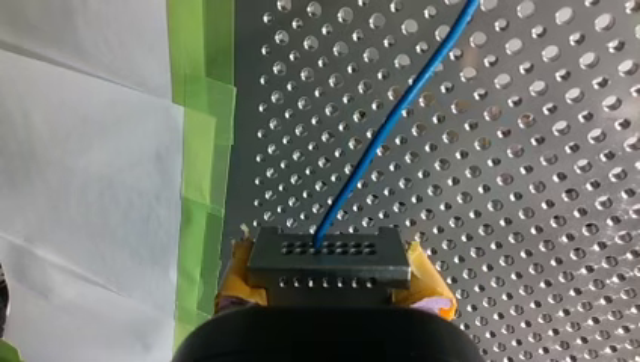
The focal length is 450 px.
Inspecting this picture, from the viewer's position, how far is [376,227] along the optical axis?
0.342 metres

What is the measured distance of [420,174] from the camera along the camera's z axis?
314 millimetres

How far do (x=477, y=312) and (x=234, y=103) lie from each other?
24.2 centimetres

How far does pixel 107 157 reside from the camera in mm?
399

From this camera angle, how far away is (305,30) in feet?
0.950

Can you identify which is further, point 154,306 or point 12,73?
point 154,306

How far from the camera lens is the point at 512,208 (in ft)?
0.996

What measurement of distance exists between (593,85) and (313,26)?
0.167 meters

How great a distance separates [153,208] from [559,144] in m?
0.326

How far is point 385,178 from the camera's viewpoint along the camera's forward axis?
1.052 feet

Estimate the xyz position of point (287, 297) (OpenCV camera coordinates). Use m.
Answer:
(-0.009, 0.028, 0.120)

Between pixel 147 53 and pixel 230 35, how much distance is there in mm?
71

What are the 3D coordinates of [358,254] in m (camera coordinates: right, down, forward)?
(0.010, 0.016, 0.123)

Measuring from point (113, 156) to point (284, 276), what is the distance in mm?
330

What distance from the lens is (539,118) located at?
272mm

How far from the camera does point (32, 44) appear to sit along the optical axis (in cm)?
36.8

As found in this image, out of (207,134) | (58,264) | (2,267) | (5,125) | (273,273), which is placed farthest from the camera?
(2,267)

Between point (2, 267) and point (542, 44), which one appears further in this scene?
point (2, 267)

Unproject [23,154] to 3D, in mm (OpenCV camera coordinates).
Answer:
(-285, -37, 436)

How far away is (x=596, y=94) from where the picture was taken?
258 mm

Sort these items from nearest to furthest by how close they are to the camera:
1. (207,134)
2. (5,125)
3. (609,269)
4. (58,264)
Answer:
(609,269), (207,134), (5,125), (58,264)

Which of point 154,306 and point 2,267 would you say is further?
point 2,267

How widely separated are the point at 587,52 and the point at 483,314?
0.199 m
